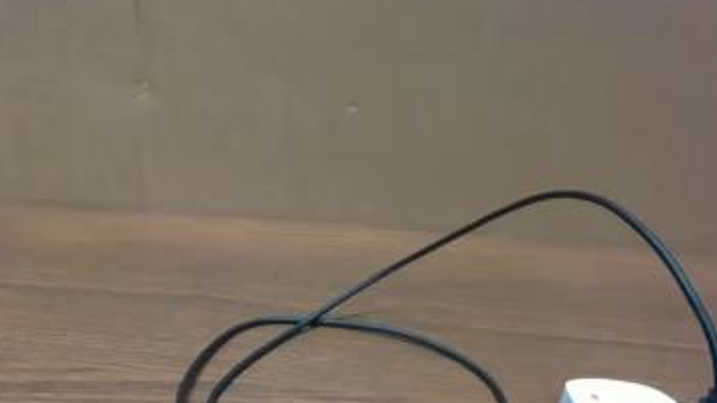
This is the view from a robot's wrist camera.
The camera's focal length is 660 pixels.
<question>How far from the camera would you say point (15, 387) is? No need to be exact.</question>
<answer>0.37 m</answer>
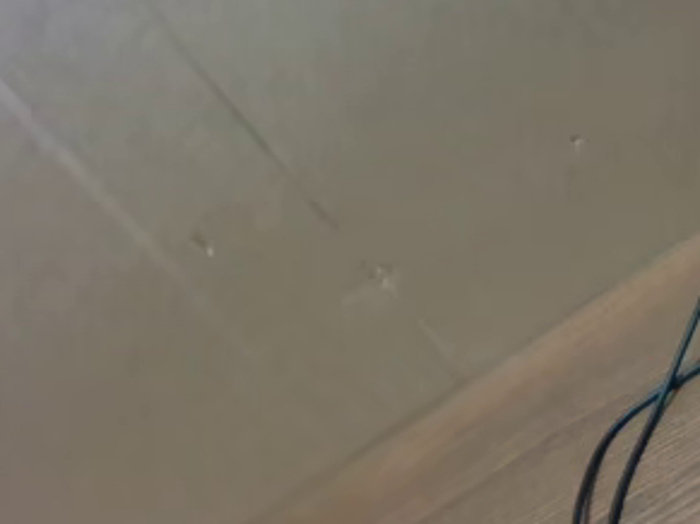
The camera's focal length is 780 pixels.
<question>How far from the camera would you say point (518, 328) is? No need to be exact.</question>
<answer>0.64 m</answer>
